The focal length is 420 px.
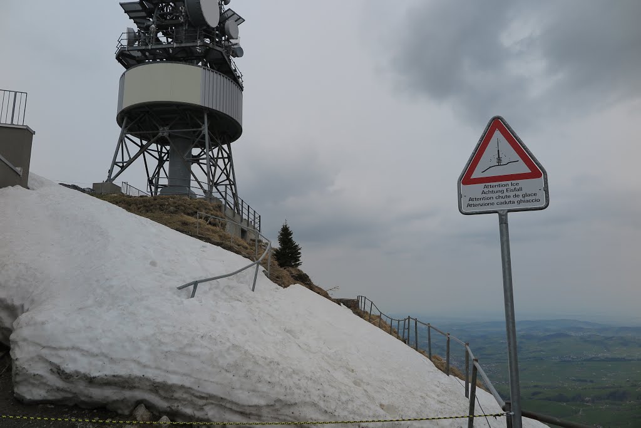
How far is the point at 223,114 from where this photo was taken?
107ft

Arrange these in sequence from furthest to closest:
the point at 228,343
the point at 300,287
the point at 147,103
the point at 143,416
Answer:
1. the point at 147,103
2. the point at 300,287
3. the point at 228,343
4. the point at 143,416

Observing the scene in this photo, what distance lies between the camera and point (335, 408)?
6.37 meters

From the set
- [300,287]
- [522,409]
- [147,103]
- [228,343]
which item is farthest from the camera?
[147,103]

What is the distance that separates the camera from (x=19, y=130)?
1108 centimetres

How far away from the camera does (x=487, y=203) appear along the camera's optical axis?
3668 mm

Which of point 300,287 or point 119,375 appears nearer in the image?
point 119,375

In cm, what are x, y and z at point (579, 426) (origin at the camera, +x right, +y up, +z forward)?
(219, -180, 356)

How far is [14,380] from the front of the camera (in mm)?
5746

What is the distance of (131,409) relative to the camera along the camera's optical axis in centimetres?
559

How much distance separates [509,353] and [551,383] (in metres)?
73.7

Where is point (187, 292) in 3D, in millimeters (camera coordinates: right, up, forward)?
(-2524, -1497, 7980)

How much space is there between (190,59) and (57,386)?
32905 mm

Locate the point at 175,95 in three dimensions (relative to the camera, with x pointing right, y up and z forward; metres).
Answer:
(-10.56, 8.62, 30.64)

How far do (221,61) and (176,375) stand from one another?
109 feet

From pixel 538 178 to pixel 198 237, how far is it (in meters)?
12.7

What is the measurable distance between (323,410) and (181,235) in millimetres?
7998

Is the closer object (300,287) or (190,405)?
(190,405)

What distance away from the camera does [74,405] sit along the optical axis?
5.68 m

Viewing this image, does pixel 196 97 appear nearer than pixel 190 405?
No

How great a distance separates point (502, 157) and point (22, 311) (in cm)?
769

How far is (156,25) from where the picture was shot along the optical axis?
34.2 m

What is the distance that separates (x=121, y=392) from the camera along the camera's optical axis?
18.4ft
